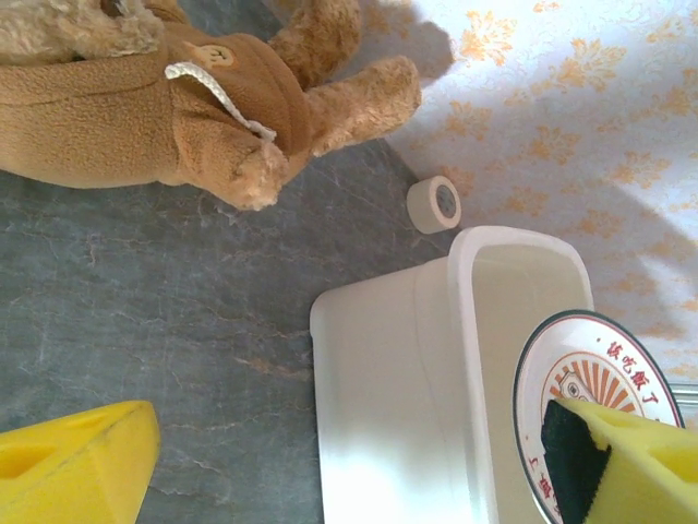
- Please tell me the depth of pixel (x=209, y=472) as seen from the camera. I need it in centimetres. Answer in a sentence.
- The depth of pixel (x=209, y=472) is 31.4 cm.
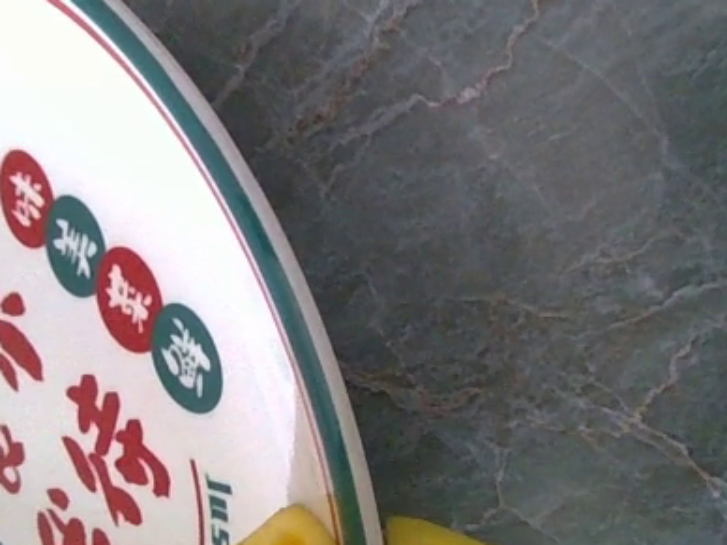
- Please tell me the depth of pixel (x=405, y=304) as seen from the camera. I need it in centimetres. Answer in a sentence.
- The depth of pixel (x=405, y=304) is 11.3 cm.
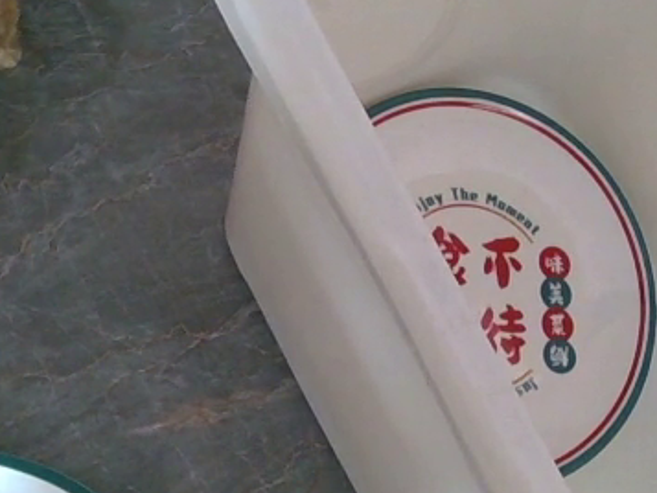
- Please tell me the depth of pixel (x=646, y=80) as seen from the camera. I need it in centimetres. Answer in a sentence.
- The depth of pixel (x=646, y=80) is 32.9 cm.
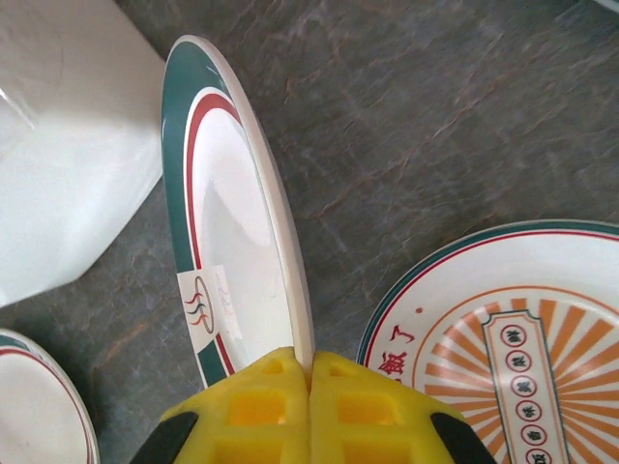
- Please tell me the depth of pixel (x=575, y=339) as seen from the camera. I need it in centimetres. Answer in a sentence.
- The depth of pixel (x=575, y=339) is 17.2 cm.
